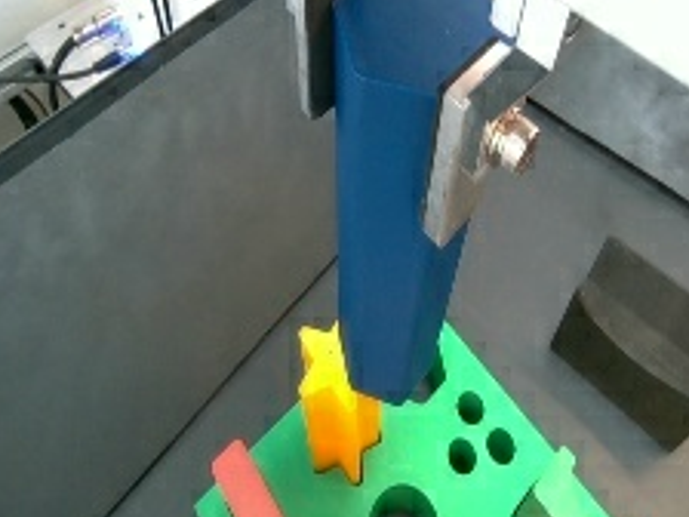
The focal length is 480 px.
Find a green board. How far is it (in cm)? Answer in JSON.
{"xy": [475, 453], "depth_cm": 37.3}
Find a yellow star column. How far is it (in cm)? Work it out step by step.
Position in the image: (342, 423)
Opposite edges: (328, 333), (354, 481)
Span in pixels = √((354 - 328)² + (481 - 333)²) = 150 px
True span ≈ 10.1 cm
Distance = focal length × true span / span in pixels = 480 × 10.1 / 150 = 32.3 cm
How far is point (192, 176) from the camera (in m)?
0.432
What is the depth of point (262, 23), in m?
0.471
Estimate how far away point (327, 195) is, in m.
0.508
